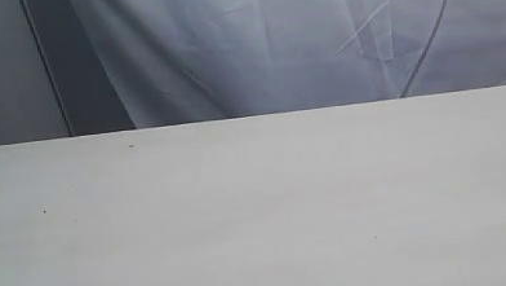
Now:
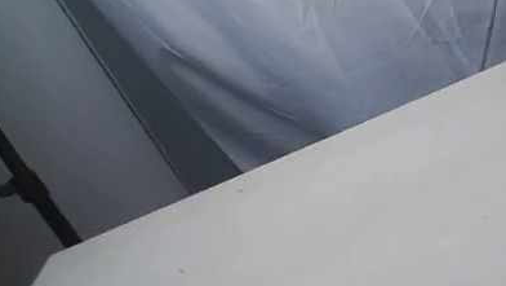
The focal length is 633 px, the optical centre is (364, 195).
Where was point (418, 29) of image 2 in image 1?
[354, 38]
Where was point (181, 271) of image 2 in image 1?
[45, 213]
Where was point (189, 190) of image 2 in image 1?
[72, 131]
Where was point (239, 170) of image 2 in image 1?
[133, 124]
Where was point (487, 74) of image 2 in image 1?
[412, 101]
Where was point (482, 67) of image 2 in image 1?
[404, 94]
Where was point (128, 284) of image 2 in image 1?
out of view
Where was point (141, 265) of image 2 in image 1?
[0, 196]
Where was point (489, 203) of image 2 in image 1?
[383, 225]
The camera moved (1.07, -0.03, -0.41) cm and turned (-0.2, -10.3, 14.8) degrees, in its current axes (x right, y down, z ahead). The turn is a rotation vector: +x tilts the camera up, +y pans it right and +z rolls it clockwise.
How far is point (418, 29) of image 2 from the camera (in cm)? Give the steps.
Match in image 1: (354, 38)
Lens distortion: small
With the camera's turn undone = (354, 38) rotated by (0.2, 10.3, -14.8) degrees = (427, 28)
Shift in x = 427 − 418 = 9 px, too small to triangulate
Depth ≈ 79.7 cm
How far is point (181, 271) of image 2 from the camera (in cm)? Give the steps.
Match in image 1: (45, 213)
Lens distortion: small
With the camera's turn undone = (45, 213) rotated by (0.2, 10.3, -14.8) degrees = (190, 271)
Shift in x = 190 − 181 = 9 px, too small to triangulate
Depth ≈ 59.2 cm
